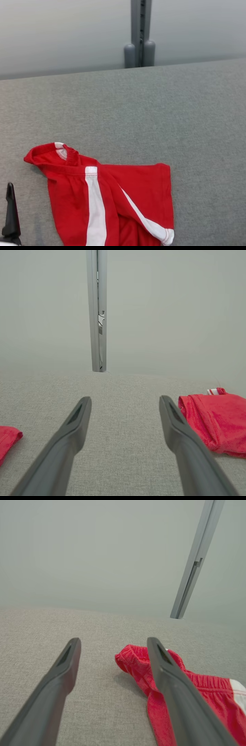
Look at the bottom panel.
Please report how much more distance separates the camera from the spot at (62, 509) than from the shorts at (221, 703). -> 406 millimeters
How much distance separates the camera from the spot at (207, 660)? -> 297 millimeters
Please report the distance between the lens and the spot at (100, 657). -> 270 millimeters
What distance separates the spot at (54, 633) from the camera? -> 320 millimeters
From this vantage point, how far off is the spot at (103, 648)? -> 293 millimeters
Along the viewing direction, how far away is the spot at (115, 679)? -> 233 millimeters
